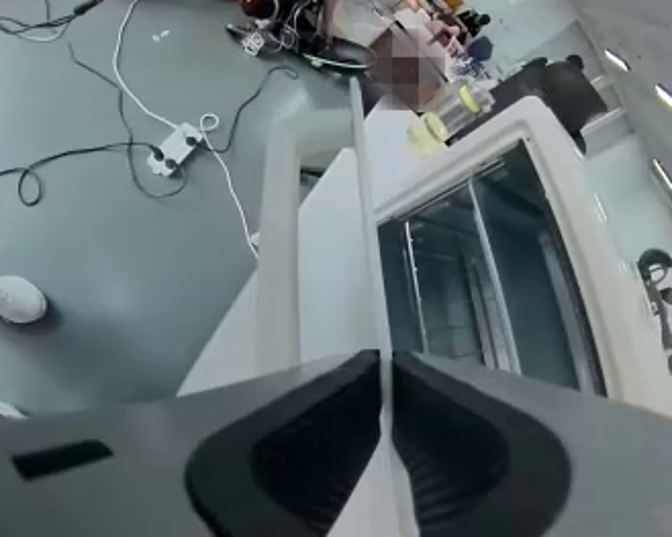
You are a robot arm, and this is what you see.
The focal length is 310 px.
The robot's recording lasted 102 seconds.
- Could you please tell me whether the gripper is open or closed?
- Nearly fully closed
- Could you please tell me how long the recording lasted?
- 102 seconds
- the depth at the spot at column 323, row 250 (cm)?
- Approximately 35.3 centimeters.
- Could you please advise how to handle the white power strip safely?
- Keep it dry; don't pull its cords
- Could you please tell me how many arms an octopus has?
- An octopus has eight arms.
- Along the viewing direction, how far away is point column 166, row 1 (cm)?
- Maybe 102.6 centimeters.
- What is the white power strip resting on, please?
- On the floor
